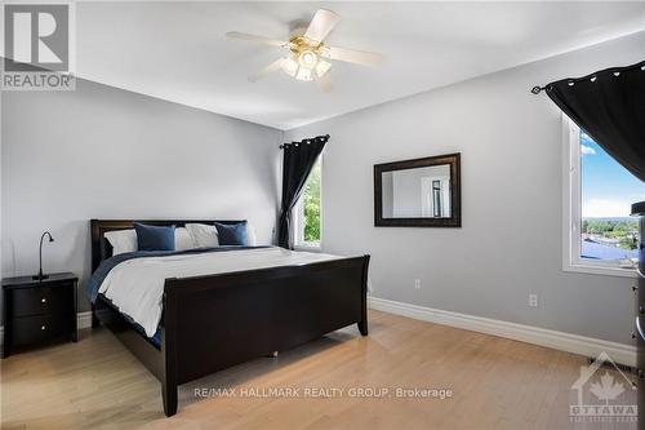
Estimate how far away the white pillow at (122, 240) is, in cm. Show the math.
Endpoints: (104, 237), (135, 231)
Real size ≈ 33.2 cm
Size in pixels = √((135 − 104)² + (237 − 231)²) = 32 px
Focal length ≈ 320 px
Depth = focal length × real size / size in pixels = 320 × 33.2 / 32 = 332.0 cm
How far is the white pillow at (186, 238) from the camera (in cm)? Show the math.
Endpoints: (183, 227), (183, 250)
Real size ≈ 27.6 cm
Size in pixels = 250 − 227 = 23 px
Depth = focal length × real size / size in pixels = 320 × 27.6 / 23 = 384.0 cm
